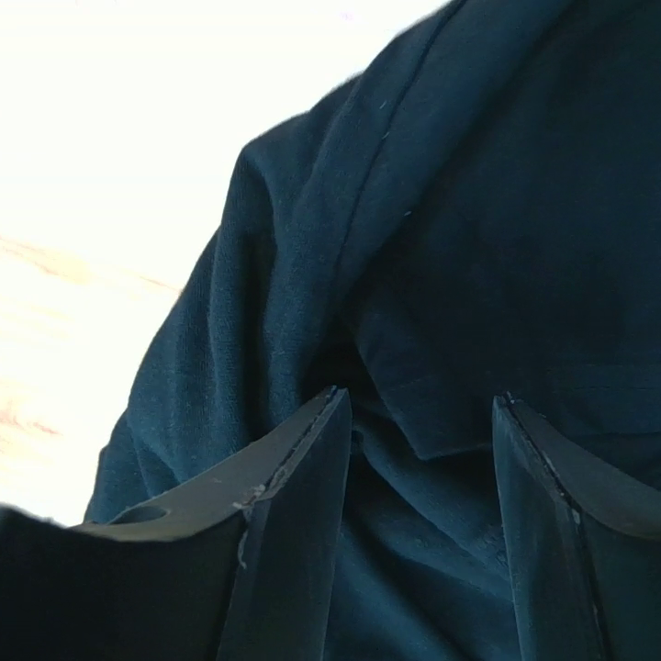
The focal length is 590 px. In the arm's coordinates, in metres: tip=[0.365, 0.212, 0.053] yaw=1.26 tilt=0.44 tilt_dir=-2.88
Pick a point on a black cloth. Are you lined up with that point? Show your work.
Black cloth: pixel (642, 212)
Spot straight below the gripper: (419, 392)
Offset right in the picture ≈ 0.049 m
Offset up in the picture ≈ 0.042 m
Picture right, in the arm's axes = (cos(yaw), sin(yaw)) = (cos(1.26), sin(1.26)) = (0.306, 0.952)
Picture up, in the arm's axes = (-sin(yaw), cos(yaw)) = (-0.952, 0.306)
Move = offset right · picture right + offset up · picture up = 0.049 · (0.306, 0.952) + 0.042 · (-0.952, 0.306) = (-0.025, 0.060) m
Goal = tip + move = (0.365, 0.212) + (-0.025, 0.060) = (0.340, 0.272) m
Distance to move = √((-0.025)² + 0.060²) = 0.065 m
Lined up (within 0.02 m)? 0.065 ≥ 0.02, so no
